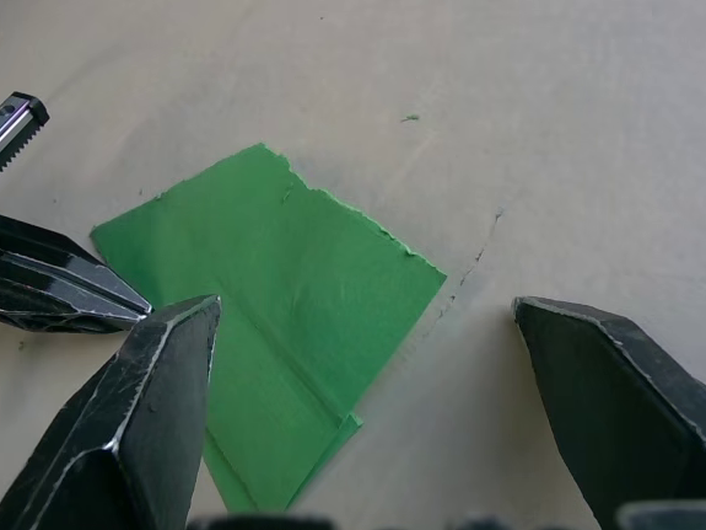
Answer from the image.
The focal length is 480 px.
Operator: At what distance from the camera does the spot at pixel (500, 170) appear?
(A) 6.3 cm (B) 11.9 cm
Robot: B
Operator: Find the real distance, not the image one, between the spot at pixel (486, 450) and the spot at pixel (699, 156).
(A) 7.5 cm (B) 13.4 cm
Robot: A
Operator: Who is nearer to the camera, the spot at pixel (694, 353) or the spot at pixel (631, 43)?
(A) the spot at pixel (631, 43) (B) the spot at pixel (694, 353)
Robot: B
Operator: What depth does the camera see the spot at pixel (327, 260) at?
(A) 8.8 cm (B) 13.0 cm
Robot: B
